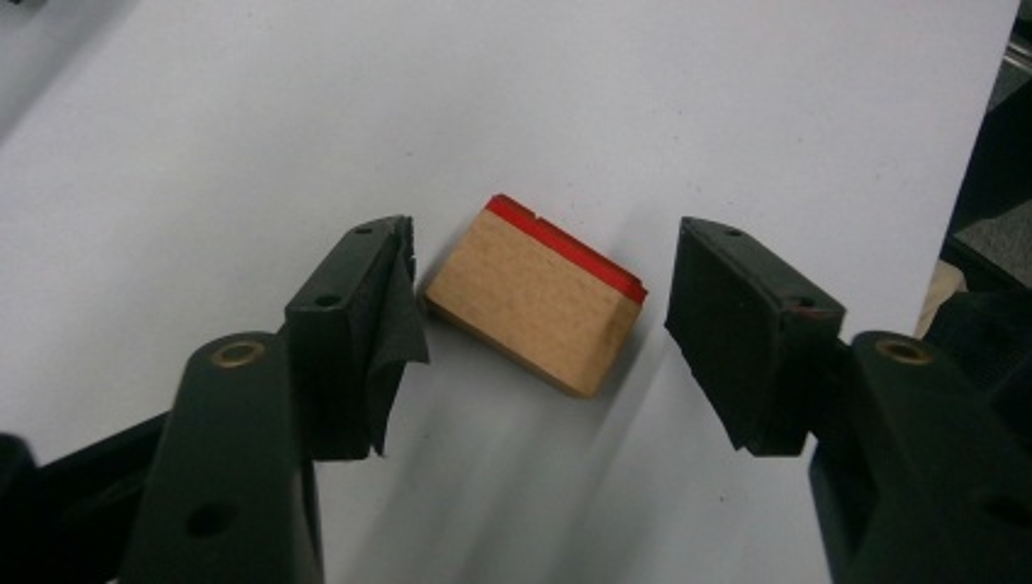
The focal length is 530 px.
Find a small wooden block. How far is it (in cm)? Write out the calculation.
Position in the image: (524, 285)
Edges: (458, 245), (619, 345)
Span in the image = √((619 - 458)² + (345 - 245)²) = 190 px
Actual span ≈ 3.4 cm
Distance from the camera = focal length · actual span / span in the image = 530 · 3.4 / 190 = 9.5 cm
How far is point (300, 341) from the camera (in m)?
0.073
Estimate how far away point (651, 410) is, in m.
0.109
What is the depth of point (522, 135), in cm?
11.7
